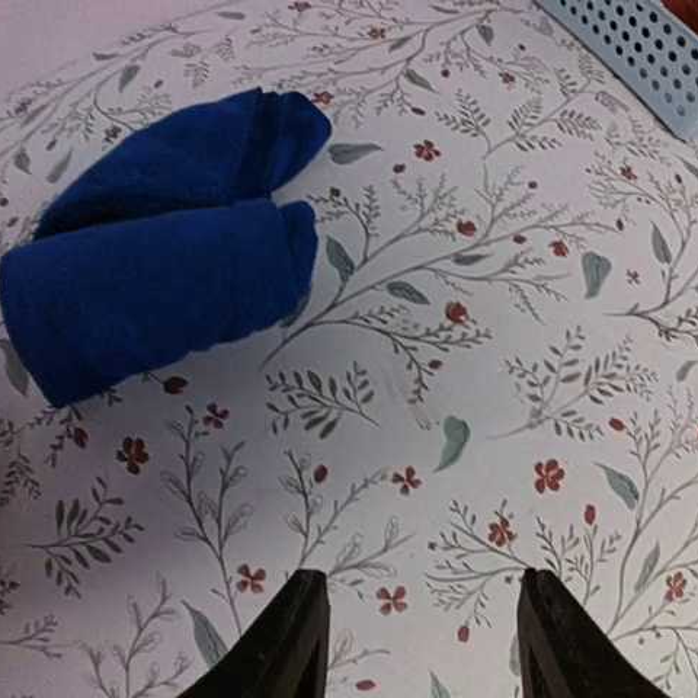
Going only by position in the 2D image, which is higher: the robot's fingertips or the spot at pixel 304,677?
the robot's fingertips
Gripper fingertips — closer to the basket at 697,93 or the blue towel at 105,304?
blue towel
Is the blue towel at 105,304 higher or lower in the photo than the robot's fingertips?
higher
